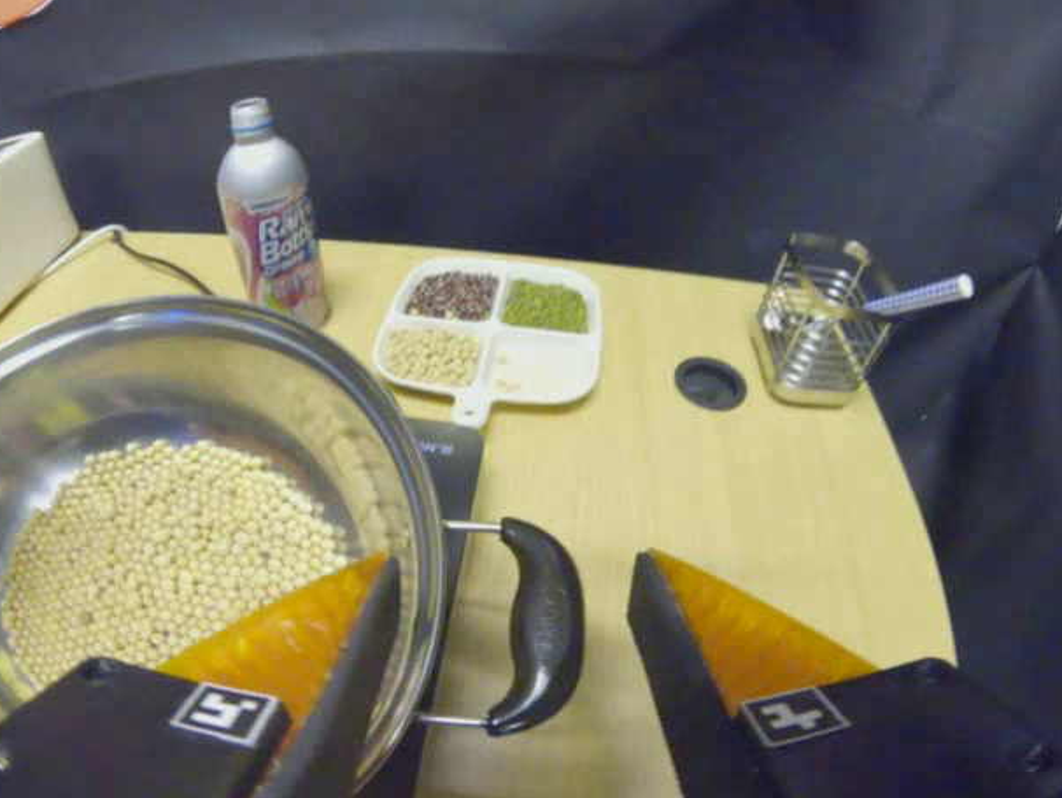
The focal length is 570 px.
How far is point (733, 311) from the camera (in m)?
0.455
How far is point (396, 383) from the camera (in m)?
0.369
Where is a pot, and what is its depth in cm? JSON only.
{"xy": [183, 369], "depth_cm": 23.7}
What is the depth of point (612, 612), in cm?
24.9
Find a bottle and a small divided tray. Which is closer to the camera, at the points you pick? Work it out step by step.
Bottle: pixel (261, 172), depth: about 32.5 cm
Small divided tray: pixel (533, 360), depth: about 38.8 cm
Depths: 32.5 < 38.8
Answer: bottle
